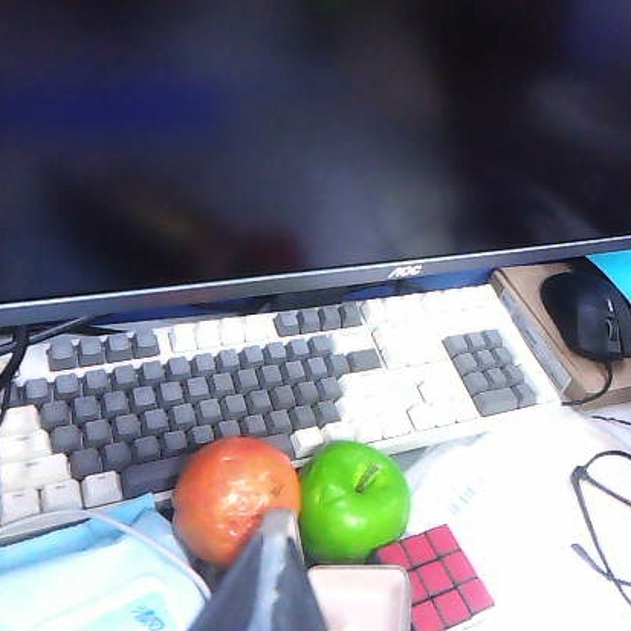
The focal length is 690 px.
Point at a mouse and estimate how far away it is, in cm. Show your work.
Location: (595, 315)
Endpoints: (567, 272), (617, 359)
Apparent size = √((617 - 567)² + (359 - 272)²) = 100 px
Real size ≈ 10.4 cm
Depth = focal length × real size / apparent size = 690 × 10.4 / 100 = 71.8 cm
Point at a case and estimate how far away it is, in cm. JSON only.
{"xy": [365, 602], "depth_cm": 38.2}
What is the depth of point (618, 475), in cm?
58.3
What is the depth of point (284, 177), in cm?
36.6
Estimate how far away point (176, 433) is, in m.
0.480
